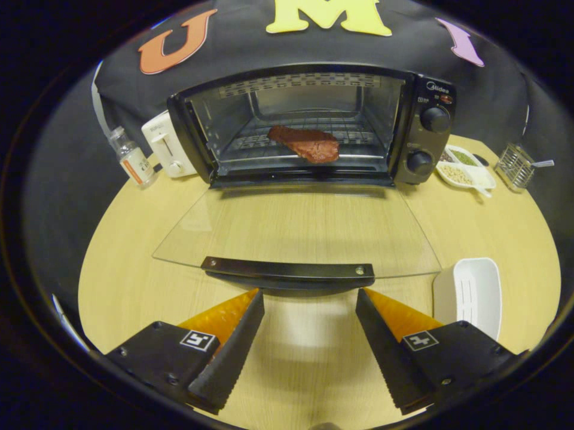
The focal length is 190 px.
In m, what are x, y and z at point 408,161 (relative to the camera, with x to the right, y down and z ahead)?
(0.154, -0.082, 0.204)

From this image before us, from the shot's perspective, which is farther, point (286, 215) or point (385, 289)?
point (286, 215)

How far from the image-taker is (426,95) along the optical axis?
0.120m

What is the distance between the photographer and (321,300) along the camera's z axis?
0.169 metres

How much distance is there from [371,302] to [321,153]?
197 mm

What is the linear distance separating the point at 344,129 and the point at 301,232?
23.9cm

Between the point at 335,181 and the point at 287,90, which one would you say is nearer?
the point at 335,181

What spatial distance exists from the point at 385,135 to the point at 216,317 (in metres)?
0.297

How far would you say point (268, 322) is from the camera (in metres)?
0.159

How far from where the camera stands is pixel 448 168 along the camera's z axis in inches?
9.95

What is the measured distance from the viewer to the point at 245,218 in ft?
0.868

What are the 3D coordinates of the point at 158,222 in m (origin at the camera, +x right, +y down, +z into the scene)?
(-0.239, 0.014, 0.294)

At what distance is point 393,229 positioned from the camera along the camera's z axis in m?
0.213

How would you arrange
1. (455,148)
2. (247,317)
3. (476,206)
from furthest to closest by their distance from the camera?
(455,148) > (476,206) > (247,317)

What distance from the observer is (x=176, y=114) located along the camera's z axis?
186mm

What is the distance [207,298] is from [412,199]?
316 millimetres

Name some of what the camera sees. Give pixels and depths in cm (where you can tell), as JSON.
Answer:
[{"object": "black toaster oven", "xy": [421, 125], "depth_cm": 15.7}, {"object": "wire holder", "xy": [515, 166]}, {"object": "small clear bottle", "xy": [131, 158]}, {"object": "white toaster", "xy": [167, 146], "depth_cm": 29.0}, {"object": "white empty tray", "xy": [472, 295]}]

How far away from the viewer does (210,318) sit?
9.6 cm
